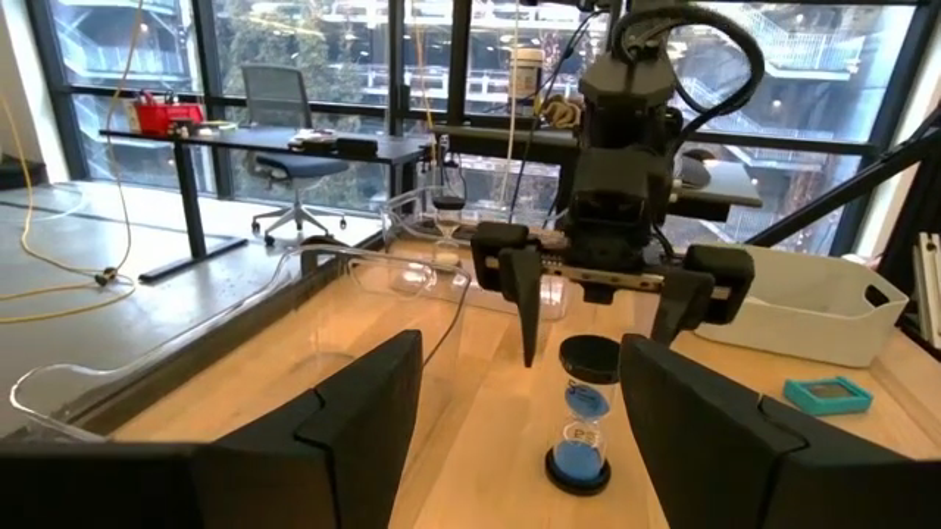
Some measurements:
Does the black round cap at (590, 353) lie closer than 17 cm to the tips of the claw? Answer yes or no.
No

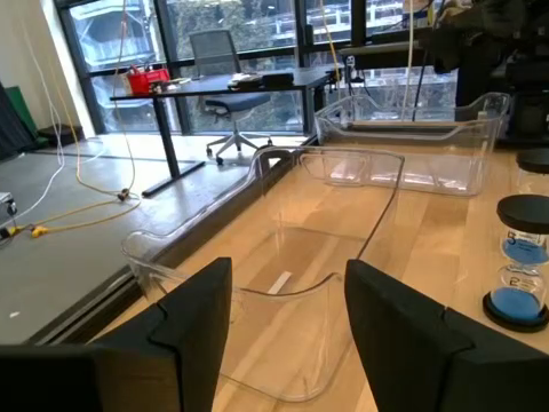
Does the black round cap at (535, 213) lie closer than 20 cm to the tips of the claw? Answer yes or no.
No

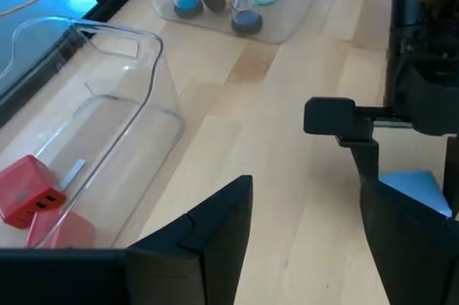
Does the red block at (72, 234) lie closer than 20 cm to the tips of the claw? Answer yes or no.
No

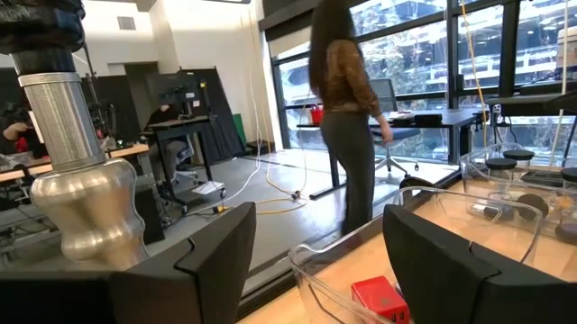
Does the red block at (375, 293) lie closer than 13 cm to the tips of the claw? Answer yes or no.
No

